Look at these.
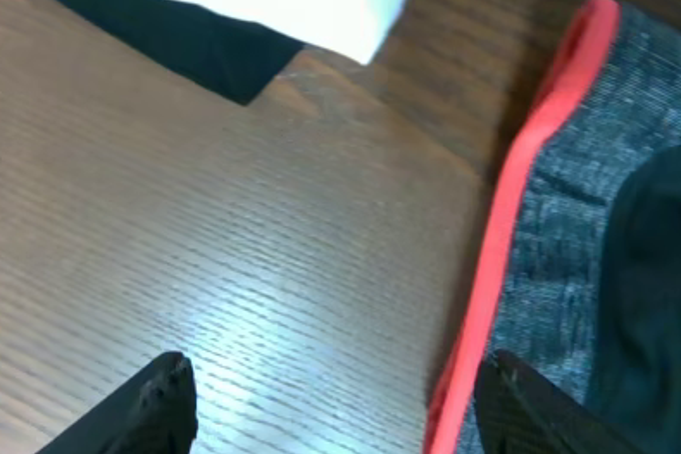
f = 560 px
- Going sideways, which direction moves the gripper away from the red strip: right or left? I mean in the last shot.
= left
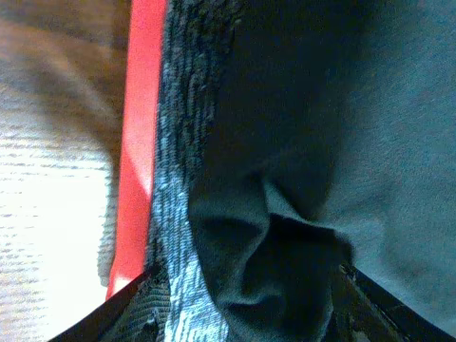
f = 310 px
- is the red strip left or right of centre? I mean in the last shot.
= left
